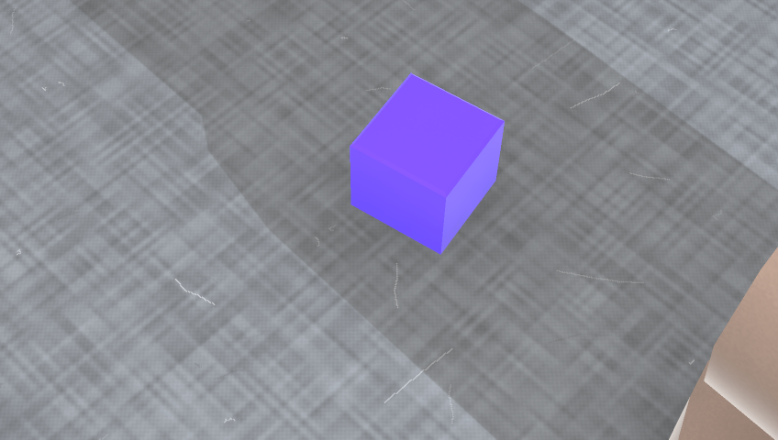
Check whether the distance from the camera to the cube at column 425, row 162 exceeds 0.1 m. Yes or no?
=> Yes
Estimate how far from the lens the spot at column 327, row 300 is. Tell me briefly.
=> 0.376 m or so.
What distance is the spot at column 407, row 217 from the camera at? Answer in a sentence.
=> It's 0.379 m away.
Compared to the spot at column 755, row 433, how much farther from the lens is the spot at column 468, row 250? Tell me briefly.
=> 0.069 m farther.
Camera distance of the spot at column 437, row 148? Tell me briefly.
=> 0.366 m.
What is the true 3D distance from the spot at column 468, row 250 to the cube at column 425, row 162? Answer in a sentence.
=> My estimate is 0.036 m.
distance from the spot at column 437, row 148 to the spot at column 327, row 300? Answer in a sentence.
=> That's roughly 0.055 m.
